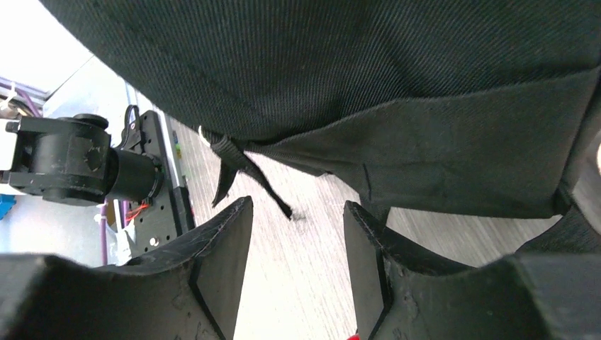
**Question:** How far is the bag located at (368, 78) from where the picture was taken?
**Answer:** Its depth is about 103 millimetres.

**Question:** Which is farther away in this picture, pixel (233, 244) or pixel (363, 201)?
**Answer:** That's pixel (363, 201).

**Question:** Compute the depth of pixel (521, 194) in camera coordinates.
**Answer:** The depth is 182 millimetres.

